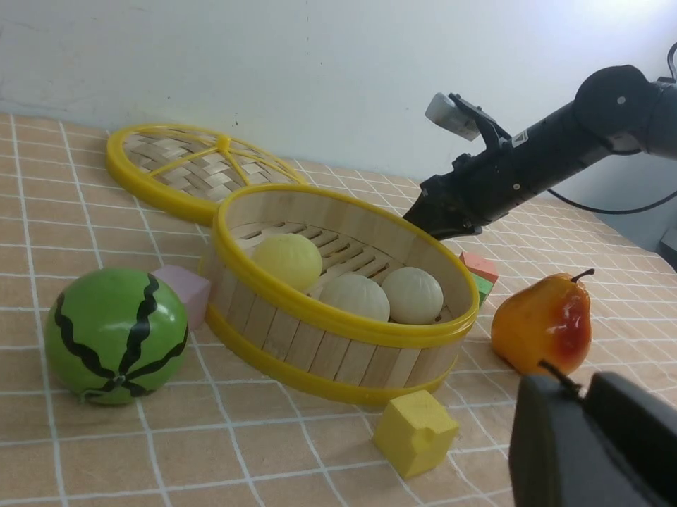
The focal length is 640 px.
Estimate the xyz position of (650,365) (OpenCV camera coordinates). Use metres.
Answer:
(0.332, 0.120, 0.688)

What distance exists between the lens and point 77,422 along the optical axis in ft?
1.133

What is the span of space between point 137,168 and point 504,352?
0.386 m

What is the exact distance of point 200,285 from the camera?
443 mm

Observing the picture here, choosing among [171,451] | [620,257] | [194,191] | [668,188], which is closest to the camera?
[171,451]

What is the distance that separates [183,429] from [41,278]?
168 millimetres

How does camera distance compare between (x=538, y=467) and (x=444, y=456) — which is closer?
(x=538, y=467)

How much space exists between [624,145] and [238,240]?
1.060 feet

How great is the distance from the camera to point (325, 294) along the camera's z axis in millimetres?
464

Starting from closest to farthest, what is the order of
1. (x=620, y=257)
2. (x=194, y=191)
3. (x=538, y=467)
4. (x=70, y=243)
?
(x=538, y=467), (x=70, y=243), (x=194, y=191), (x=620, y=257)

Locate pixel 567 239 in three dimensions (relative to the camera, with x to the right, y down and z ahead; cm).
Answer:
(35.7, -2.2, 100.4)

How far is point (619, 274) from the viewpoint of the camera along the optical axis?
93.9 cm

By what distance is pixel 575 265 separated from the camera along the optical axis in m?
0.903

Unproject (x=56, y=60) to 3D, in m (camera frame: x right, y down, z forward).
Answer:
(-0.306, -0.210, 0.692)

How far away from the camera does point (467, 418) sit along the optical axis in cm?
47.4

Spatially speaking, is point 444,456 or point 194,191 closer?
point 444,456

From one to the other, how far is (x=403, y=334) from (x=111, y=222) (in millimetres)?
283

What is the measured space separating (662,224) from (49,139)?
1.209 m

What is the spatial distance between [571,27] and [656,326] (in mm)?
468

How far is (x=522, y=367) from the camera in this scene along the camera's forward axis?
0.546 meters

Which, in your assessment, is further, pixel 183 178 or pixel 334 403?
pixel 183 178

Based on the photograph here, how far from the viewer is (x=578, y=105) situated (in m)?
0.528

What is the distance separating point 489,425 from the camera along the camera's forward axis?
1.561ft
